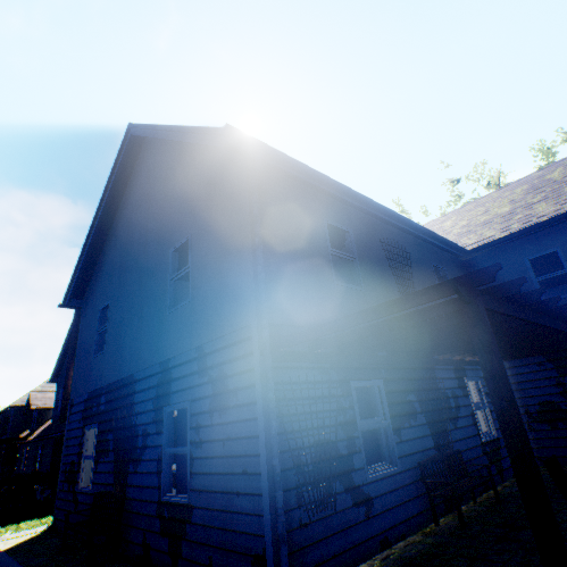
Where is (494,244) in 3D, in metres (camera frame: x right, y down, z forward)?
(7.31, -1.35, 12.26)

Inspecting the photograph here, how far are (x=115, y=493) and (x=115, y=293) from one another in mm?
5334

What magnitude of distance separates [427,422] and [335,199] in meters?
5.43

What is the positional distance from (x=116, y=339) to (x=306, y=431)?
691 cm

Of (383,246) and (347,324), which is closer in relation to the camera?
(347,324)

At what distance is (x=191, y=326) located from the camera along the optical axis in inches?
290

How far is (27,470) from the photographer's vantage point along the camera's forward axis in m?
30.4

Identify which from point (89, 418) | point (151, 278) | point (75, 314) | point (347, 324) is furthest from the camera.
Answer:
point (75, 314)

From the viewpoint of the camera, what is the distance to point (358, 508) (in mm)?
5992

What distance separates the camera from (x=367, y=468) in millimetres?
6811

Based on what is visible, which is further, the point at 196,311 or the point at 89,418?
the point at 89,418

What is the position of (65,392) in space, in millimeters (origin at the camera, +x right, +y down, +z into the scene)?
(-13902, 6860, 24360)

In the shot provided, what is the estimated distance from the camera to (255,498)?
5213 millimetres

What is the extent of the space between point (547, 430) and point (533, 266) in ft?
37.4

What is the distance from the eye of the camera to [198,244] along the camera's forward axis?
306 inches

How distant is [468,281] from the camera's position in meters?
3.71

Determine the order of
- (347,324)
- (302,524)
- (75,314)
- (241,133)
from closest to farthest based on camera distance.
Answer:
(347,324) < (302,524) < (241,133) < (75,314)

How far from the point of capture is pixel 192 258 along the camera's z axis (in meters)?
7.86

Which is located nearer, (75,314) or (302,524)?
(302,524)

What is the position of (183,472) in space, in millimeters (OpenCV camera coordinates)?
(-1900, 3565, 7323)

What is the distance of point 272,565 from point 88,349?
9.89 meters

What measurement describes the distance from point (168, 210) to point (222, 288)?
12.2 ft

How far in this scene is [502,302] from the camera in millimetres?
4308
